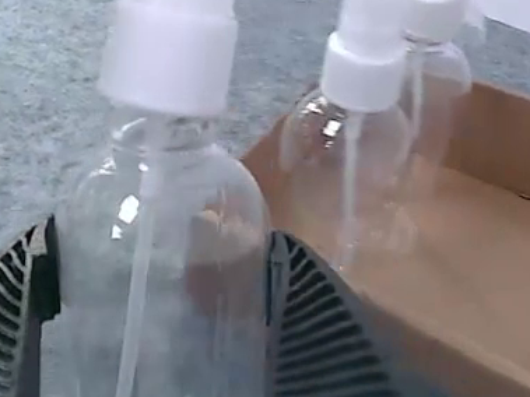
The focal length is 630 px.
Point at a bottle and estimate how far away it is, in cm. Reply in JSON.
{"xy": [346, 134], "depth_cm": 19.6}
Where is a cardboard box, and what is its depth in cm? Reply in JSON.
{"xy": [491, 313], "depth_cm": 25.3}
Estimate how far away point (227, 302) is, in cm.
12.1
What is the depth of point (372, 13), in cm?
17.2
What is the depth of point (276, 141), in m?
0.280
